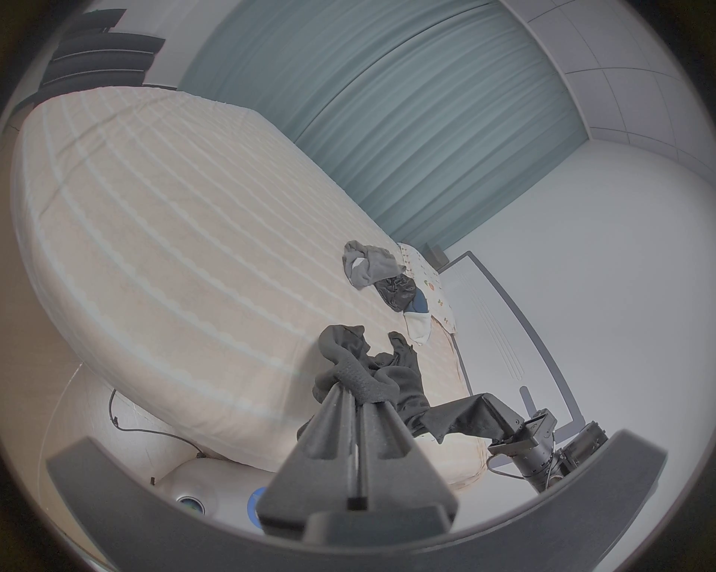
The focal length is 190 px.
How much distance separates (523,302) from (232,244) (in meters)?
1.34

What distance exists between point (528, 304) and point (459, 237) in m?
1.09

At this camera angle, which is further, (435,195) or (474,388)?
(435,195)

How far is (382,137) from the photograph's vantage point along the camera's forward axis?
129.9 cm

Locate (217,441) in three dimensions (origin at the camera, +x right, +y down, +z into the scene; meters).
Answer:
(-0.189, 0.210, 0.178)

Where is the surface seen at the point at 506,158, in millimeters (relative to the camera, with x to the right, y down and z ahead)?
(1333, -1146, 1256)

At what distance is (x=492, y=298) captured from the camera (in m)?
1.08

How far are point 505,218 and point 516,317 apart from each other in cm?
107.5

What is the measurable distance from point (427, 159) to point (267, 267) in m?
1.61

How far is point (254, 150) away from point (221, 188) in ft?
1.31

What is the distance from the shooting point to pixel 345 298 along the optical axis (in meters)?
0.54

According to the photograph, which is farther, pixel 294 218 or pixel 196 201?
pixel 294 218

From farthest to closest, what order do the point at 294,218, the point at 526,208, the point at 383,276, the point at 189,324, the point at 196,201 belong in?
the point at 526,208 → the point at 383,276 → the point at 294,218 → the point at 196,201 → the point at 189,324

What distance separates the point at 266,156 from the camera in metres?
0.67

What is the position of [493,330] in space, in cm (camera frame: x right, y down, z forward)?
(77.6, 25.4, 94.8)

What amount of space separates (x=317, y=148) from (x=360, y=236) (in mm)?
1041

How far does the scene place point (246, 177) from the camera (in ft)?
1.59

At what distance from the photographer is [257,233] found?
0.41m

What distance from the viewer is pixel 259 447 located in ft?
0.65

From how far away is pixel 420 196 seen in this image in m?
1.56

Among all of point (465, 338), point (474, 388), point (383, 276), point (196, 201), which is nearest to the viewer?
point (196, 201)

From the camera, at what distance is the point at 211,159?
1.305 ft

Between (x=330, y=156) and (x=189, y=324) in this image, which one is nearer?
(x=189, y=324)
